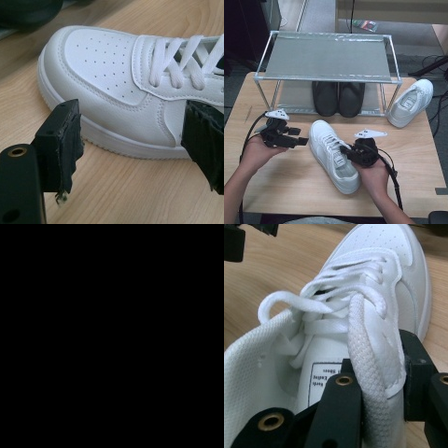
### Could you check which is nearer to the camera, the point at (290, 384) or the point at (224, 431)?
The point at (224, 431)

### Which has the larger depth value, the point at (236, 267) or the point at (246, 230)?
The point at (246, 230)

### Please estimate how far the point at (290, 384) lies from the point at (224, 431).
37 millimetres

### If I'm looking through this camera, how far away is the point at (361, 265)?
128 millimetres

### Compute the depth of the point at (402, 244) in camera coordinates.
152 millimetres

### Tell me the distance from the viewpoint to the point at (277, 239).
357 millimetres

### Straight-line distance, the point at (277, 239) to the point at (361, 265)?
277 millimetres

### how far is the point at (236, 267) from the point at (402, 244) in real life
293 millimetres

